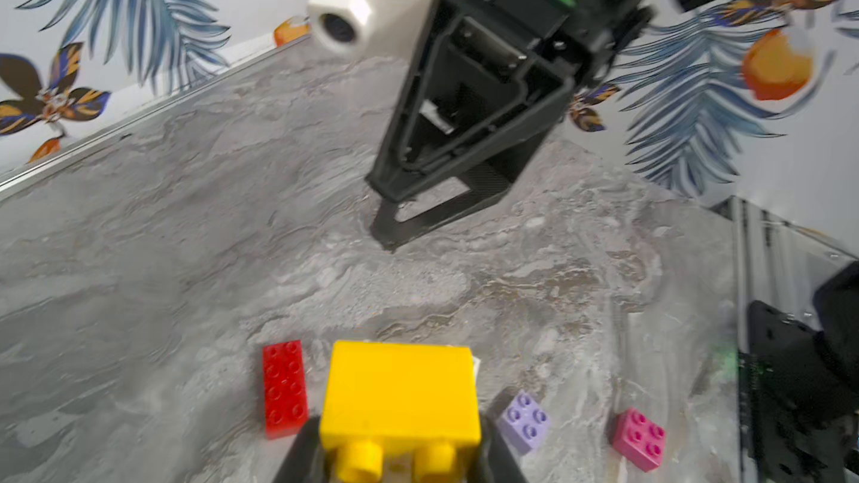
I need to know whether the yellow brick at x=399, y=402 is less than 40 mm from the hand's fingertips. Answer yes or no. yes
